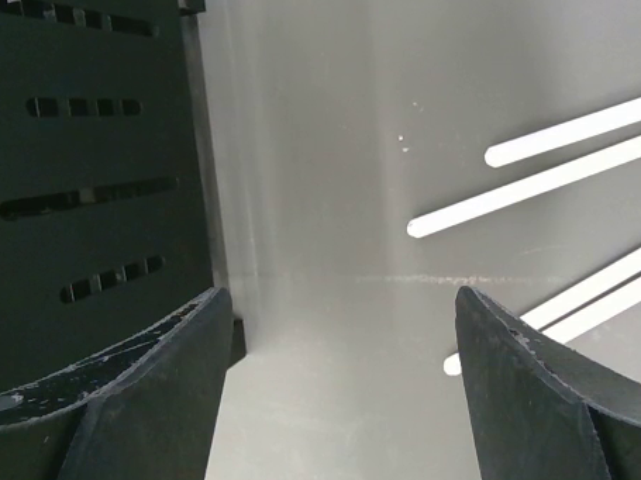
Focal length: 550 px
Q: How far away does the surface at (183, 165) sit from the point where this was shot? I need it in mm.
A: 246 mm or so.
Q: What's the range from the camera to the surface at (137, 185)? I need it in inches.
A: It's about 8.7 in away.
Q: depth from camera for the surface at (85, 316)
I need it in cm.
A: Approximately 19.8 cm.
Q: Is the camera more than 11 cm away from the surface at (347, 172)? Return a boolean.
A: true
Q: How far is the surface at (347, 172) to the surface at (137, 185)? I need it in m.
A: About 0.087 m apart.
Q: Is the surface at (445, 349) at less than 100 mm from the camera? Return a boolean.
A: false
